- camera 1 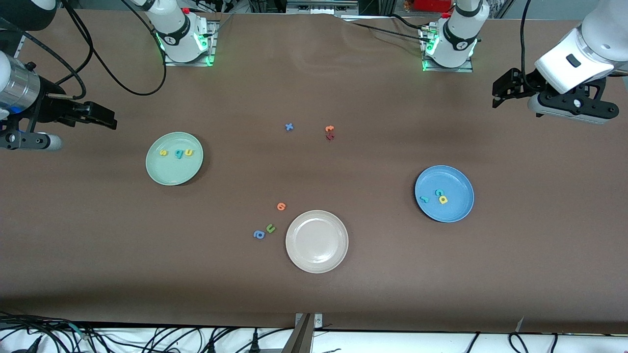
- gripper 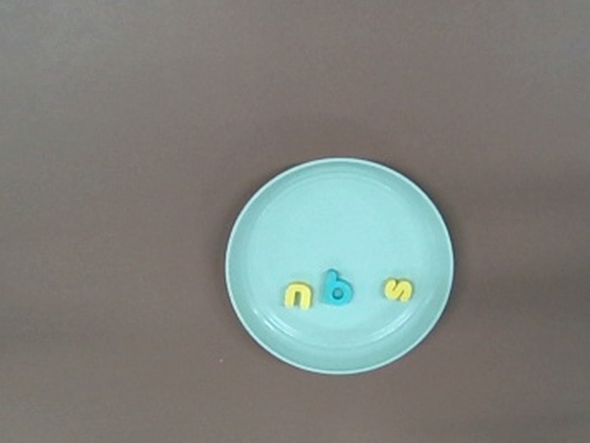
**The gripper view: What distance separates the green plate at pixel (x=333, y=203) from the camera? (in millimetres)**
561 mm

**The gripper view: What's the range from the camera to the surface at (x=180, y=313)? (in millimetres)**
602 mm

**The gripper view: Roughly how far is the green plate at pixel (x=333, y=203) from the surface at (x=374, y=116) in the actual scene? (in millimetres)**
83 mm

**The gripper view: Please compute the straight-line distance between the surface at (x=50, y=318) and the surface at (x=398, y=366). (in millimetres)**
334 mm

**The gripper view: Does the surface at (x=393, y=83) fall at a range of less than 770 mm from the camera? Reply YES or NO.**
YES

